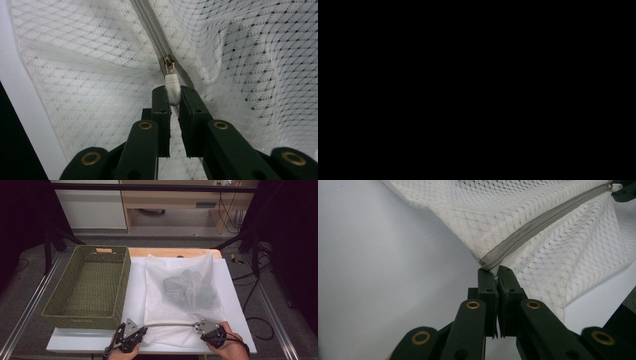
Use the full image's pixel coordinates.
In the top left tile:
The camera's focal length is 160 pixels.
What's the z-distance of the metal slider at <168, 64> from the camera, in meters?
0.120
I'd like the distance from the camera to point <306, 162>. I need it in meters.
0.053
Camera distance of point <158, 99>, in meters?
0.089
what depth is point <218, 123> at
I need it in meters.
0.071
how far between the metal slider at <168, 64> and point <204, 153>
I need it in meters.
0.067
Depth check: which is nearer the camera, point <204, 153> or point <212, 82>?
point <204, 153>
